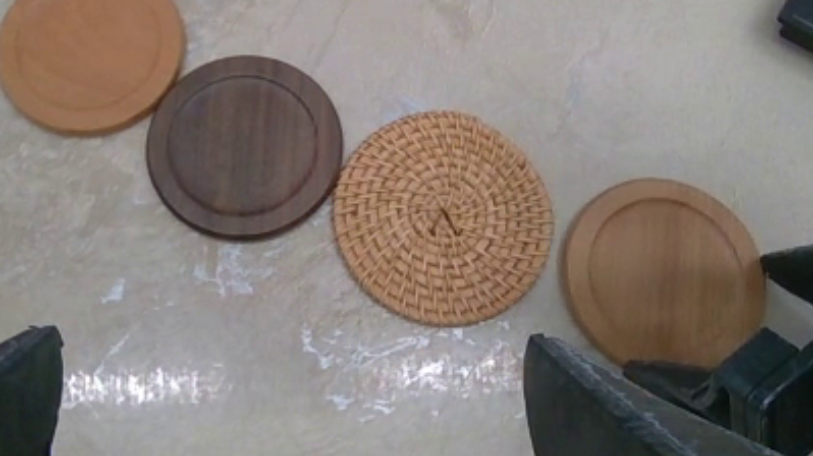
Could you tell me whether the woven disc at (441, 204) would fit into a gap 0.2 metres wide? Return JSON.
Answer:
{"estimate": true}
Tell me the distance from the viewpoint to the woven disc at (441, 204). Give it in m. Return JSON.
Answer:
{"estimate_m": 0.356}
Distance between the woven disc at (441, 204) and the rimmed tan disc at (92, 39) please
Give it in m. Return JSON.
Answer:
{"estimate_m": 0.182}
